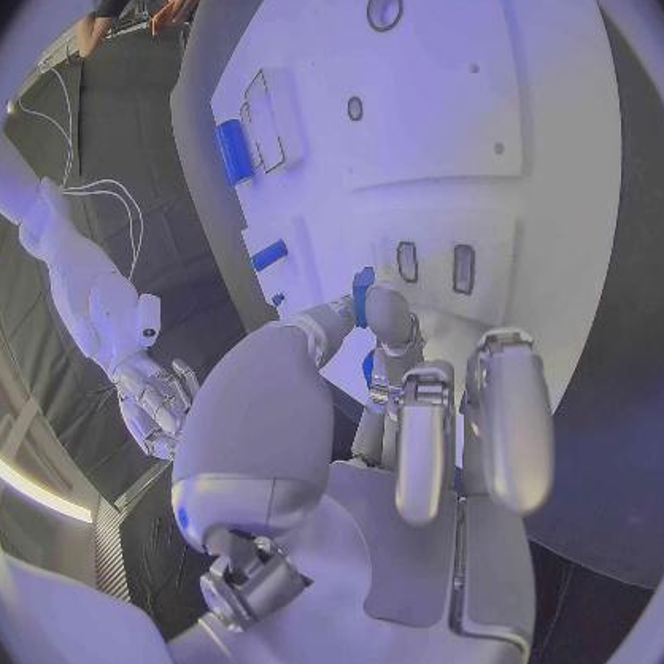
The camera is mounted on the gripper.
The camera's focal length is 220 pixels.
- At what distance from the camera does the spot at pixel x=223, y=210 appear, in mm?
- In this image, the depth of the spot at pixel x=223, y=210 is roughly 372mm.
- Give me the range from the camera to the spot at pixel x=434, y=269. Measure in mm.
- Relative to the camera, the spot at pixel x=434, y=269 sits at a depth of 120mm.
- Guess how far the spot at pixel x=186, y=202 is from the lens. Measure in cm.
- The spot at pixel x=186, y=202 is at a depth of 80.9cm.
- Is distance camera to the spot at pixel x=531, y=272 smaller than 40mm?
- Nope.
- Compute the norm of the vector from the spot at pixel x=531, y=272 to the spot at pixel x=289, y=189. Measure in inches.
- The straight-line distance between the spot at pixel x=531, y=272 and the spot at pixel x=289, y=189 is 8.0in.
